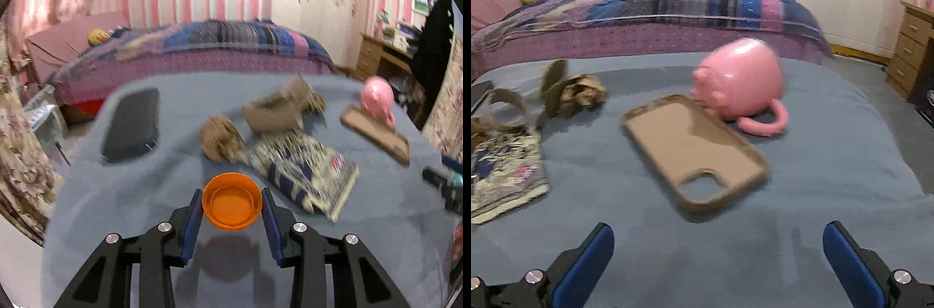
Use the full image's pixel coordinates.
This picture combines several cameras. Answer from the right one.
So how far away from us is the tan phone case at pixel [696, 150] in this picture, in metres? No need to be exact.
Around 0.22 metres
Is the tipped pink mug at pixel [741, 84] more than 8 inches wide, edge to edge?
No
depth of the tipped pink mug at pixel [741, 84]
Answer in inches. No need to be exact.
Around 9 inches
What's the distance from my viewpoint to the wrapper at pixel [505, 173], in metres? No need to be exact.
Around 0.17 metres
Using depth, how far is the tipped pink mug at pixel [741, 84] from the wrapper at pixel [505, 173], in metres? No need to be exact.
Around 0.24 metres
